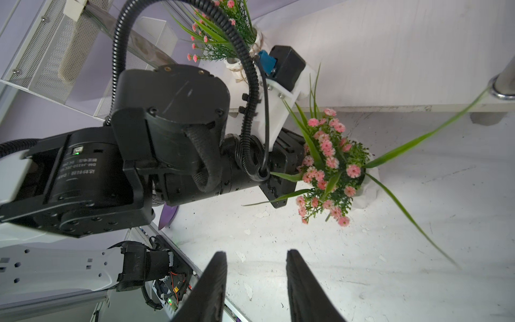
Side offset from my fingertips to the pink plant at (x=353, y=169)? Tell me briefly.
That's 93 mm right.
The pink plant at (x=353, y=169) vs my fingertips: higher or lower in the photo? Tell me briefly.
In the photo, the pink plant at (x=353, y=169) appears higher than the fingertips.
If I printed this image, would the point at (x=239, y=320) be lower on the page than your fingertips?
Yes.
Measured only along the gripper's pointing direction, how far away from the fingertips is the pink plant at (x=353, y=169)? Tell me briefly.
Around 88 mm forward.
